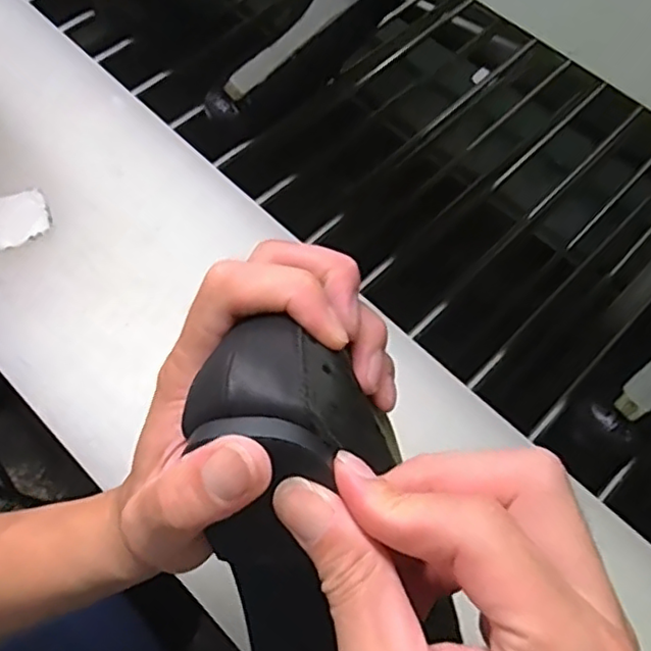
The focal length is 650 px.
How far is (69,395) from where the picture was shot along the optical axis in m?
0.458

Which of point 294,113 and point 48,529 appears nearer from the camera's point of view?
point 48,529

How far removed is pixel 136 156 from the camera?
1.835 feet

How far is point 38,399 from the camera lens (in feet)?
1.480

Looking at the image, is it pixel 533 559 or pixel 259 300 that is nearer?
pixel 533 559

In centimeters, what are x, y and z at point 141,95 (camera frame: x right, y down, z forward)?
(-19.9, -24.8, 68.7)

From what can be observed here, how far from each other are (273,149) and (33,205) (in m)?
0.244

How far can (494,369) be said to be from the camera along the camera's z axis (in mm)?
564

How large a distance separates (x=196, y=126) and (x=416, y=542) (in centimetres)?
55.8

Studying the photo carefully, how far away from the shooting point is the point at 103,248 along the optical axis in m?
0.511

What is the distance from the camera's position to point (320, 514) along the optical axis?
20.5 cm

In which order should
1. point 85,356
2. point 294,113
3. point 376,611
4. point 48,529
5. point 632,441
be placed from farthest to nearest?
point 294,113 → point 632,441 → point 85,356 → point 48,529 → point 376,611

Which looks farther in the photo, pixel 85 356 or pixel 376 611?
pixel 85 356

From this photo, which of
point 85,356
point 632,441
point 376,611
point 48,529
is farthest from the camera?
point 632,441

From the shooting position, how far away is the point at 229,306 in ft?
0.765

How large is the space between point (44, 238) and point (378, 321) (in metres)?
0.341

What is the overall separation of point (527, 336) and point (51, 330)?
0.397m

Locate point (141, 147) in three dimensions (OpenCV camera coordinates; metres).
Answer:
(-0.164, -0.158, 0.564)

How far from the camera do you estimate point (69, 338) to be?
1.558 ft

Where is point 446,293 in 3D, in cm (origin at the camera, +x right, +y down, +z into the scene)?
(10.9, -2.9, 59.3)

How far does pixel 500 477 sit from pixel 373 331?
98 millimetres

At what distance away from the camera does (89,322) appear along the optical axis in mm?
482

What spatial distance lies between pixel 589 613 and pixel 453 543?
0.037m
